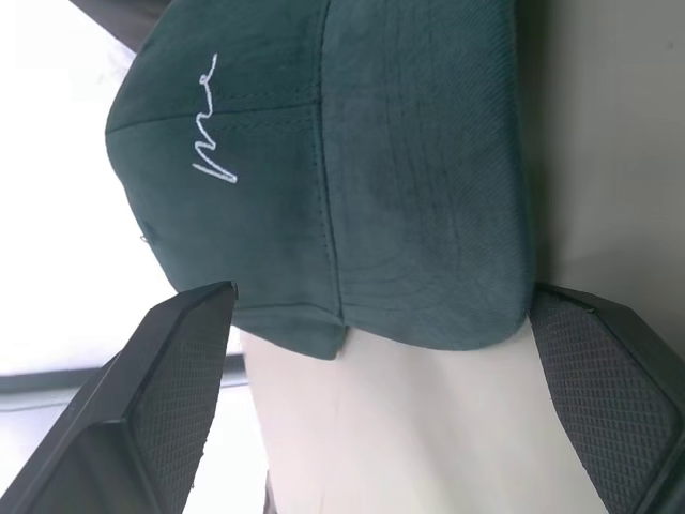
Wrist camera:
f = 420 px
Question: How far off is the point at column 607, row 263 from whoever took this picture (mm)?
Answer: 83 millimeters.

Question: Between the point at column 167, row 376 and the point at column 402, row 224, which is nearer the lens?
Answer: The point at column 167, row 376.

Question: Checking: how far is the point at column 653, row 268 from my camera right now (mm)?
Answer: 75 millimeters.

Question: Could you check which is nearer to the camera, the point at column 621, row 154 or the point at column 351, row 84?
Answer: The point at column 621, row 154.

